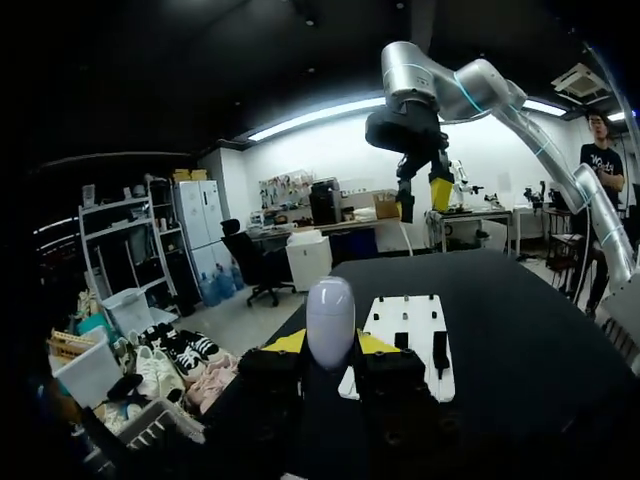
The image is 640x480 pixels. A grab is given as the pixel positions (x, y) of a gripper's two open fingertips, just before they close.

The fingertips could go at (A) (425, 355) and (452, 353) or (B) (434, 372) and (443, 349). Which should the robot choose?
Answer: A

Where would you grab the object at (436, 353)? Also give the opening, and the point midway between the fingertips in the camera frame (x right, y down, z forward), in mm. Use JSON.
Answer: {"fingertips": [[425, 361], [452, 359]], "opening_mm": 42, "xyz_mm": [152, 157, 250]}

